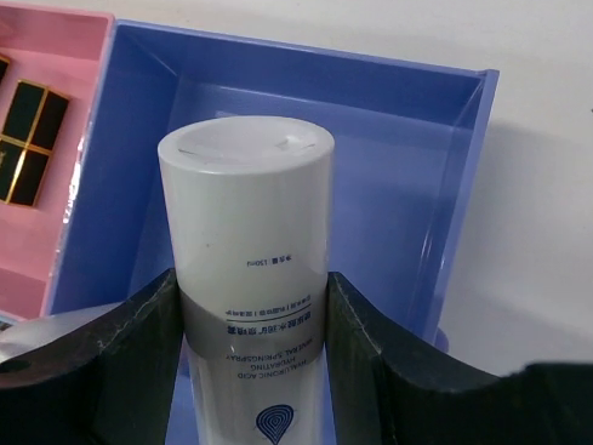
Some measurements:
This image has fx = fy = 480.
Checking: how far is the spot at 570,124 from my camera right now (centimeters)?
24.2 cm
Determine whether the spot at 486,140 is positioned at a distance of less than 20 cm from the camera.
nope
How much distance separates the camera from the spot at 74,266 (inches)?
8.7 in
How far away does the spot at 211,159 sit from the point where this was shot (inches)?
4.3 in
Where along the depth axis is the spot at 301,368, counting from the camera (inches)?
5.2 in
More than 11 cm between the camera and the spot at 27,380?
nope
